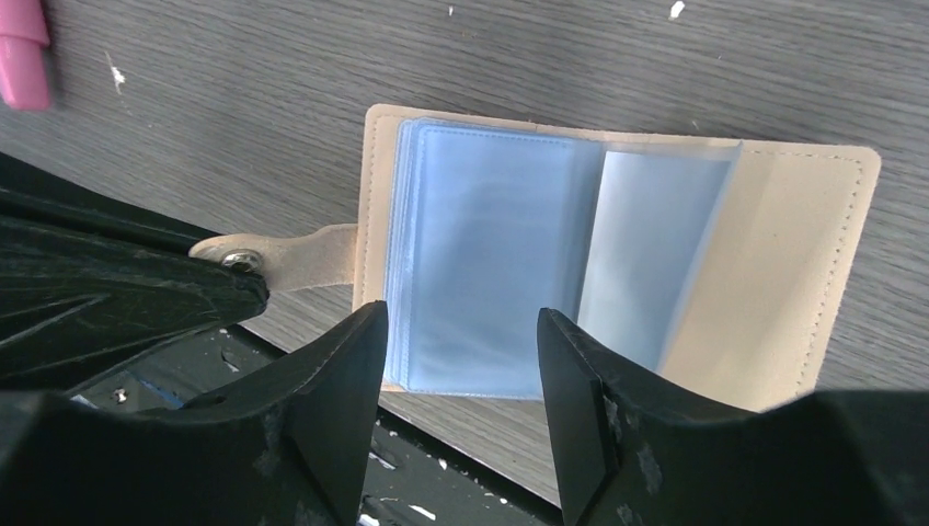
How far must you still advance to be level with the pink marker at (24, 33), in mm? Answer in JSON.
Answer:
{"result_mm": 173}
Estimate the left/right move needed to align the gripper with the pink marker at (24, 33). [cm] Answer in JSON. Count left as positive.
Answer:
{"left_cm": 23.4}
